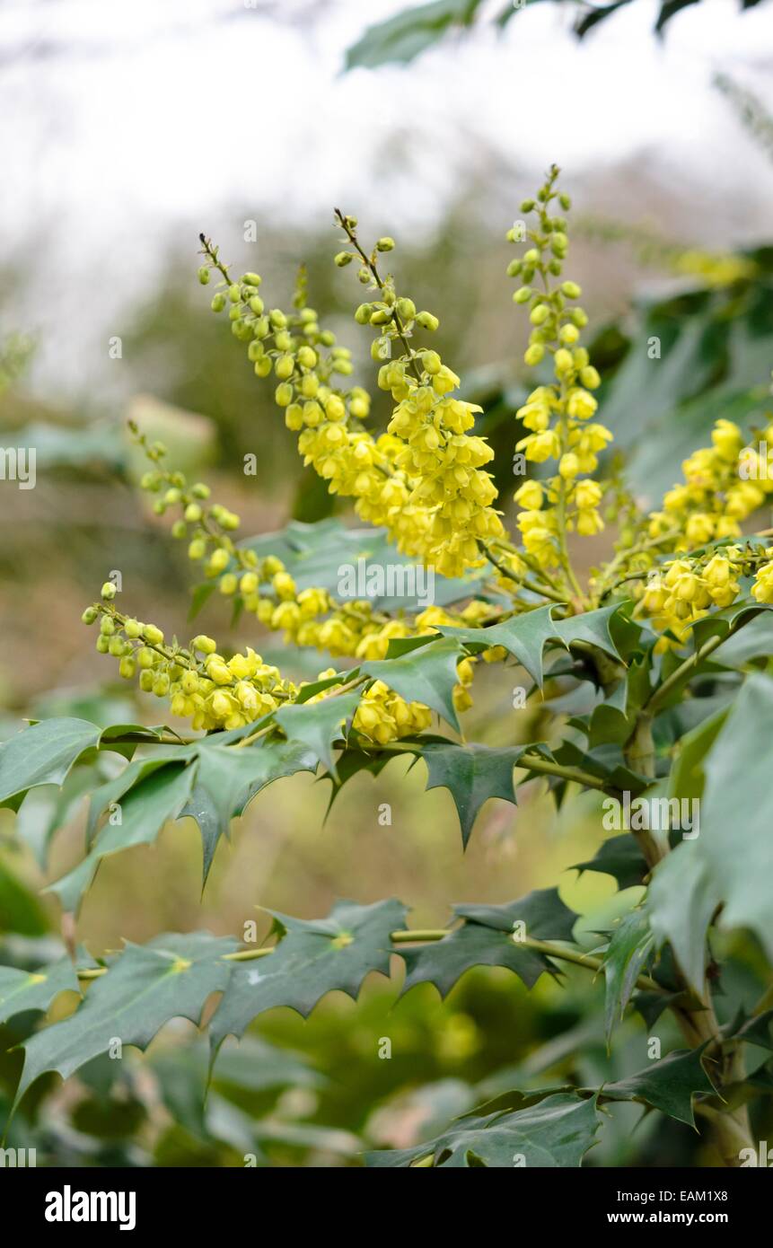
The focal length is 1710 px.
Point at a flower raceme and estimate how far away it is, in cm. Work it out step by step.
Position in the image: (556, 399)
Opposite edges: (549, 173), (575, 589)
Size in pixels = sqrt((575 - 549)^2 + (589 - 173)^2) = 417 px
Real size: about 13.7 cm
Depth = focal length * real size / size in pixels = 1710 * 13.7 / 417 = 56.2 cm
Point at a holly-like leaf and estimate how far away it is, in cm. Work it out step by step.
Position in the image: (357, 552)
Opposite edges: (248, 540), (475, 594)
Size in pixels = sqrt((475 - 248)^2 + (594 - 540)^2) = 233 px
Real size: about 9.0 cm
Depth = focal length * real size / size in pixels = 1710 * 9.0 / 233 = 66.1 cm
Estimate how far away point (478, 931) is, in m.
0.605
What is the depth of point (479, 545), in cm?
53.2
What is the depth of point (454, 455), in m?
0.501
